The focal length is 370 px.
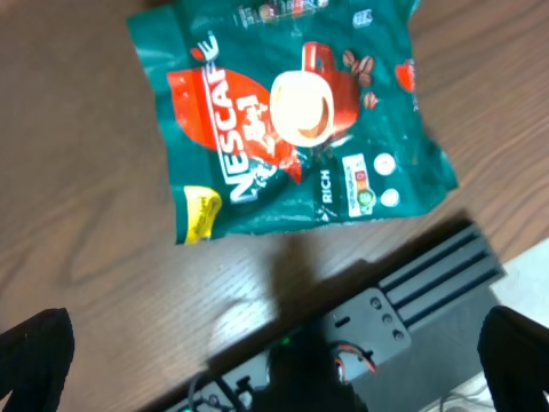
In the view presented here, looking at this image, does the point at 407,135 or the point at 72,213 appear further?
the point at 72,213

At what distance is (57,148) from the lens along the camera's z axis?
0.351 meters

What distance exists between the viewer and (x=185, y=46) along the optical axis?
0.293 metres

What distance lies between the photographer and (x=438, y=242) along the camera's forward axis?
34.6 cm

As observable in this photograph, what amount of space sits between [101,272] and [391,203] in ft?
0.934

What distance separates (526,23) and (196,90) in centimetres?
28.6

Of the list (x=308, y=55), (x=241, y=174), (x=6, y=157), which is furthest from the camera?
(x=6, y=157)

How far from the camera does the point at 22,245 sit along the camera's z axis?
36.9 cm

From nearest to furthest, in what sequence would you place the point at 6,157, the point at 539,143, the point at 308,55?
1. the point at 308,55
2. the point at 539,143
3. the point at 6,157

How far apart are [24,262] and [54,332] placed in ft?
1.150

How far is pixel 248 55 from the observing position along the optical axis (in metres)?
0.269

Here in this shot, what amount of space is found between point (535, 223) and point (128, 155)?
385mm

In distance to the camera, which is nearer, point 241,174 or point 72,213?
point 241,174

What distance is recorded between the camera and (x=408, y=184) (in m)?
0.267

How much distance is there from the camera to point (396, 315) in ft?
1.113

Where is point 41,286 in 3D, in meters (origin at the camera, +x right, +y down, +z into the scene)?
(-0.235, 0.081, 0.376)

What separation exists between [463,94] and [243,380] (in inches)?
13.19

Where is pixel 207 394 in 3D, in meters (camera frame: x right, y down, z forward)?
(-0.065, 0.184, 0.362)

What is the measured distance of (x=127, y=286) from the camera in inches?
14.62

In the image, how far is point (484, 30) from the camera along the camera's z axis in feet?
1.027

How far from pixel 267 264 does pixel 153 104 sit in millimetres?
182

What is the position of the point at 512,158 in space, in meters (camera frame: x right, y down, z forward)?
(0.216, -0.043, 0.330)

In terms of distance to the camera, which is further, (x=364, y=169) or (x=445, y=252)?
(x=445, y=252)
